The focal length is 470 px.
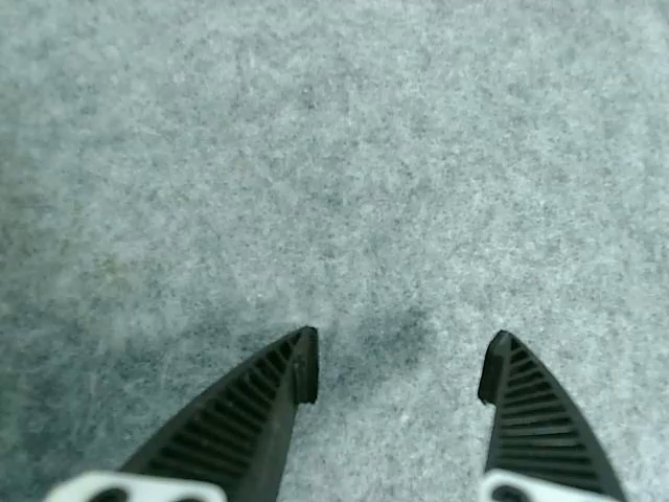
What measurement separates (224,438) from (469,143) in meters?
0.124

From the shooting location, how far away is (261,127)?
0.152m

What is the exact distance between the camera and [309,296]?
0.141m

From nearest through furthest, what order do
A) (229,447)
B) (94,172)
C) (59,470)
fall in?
(229,447), (59,470), (94,172)

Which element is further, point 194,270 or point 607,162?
point 607,162

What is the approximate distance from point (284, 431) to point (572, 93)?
159mm

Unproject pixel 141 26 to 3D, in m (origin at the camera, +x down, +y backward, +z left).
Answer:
(-0.073, -0.154, 0.067)

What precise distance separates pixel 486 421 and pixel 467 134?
0.310 ft

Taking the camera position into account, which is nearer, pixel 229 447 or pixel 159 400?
pixel 229 447

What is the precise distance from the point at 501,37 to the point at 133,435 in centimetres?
18.2

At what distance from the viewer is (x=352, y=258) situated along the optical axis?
0.146 metres

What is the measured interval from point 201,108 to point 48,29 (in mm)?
53

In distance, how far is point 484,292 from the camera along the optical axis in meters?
0.151

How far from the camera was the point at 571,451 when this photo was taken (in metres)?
0.080

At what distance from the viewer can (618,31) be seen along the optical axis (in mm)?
191

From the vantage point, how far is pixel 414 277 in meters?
0.148

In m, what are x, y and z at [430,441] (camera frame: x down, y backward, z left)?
(0.055, -0.137, -0.024)

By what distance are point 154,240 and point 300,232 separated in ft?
0.140

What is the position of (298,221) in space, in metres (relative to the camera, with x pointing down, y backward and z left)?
(-0.009, -0.146, 0.015)

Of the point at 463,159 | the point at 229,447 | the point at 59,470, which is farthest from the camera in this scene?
the point at 463,159

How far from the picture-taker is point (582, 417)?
8.6cm

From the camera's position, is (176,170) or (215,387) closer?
(215,387)

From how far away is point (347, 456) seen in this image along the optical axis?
132 mm
